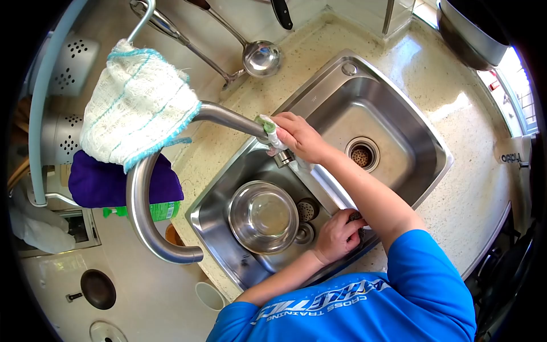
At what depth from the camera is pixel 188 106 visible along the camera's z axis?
117 mm

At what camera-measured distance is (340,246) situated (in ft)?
1.011

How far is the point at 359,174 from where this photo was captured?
278mm

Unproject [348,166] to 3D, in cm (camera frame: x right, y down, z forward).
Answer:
(12.4, -1.8, 28.4)

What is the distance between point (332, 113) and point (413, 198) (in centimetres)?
33.7

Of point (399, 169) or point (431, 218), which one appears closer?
point (431, 218)

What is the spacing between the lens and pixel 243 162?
0.554m

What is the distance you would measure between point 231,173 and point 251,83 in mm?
293

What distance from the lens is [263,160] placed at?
546mm

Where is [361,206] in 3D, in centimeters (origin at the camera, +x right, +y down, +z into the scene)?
(15.1, 5.3, 28.2)

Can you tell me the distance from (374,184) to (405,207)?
0.070 m

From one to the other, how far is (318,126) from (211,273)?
1.876ft

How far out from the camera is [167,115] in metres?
0.112

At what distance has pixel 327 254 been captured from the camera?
1.043ft

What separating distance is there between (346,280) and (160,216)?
1.661 ft

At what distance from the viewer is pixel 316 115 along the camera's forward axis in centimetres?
48.1

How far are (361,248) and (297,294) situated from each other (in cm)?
17.8

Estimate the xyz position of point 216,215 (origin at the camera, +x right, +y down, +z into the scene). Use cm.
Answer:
(-20.6, 13.5, 57.7)

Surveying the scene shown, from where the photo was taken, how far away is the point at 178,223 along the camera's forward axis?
0.519m
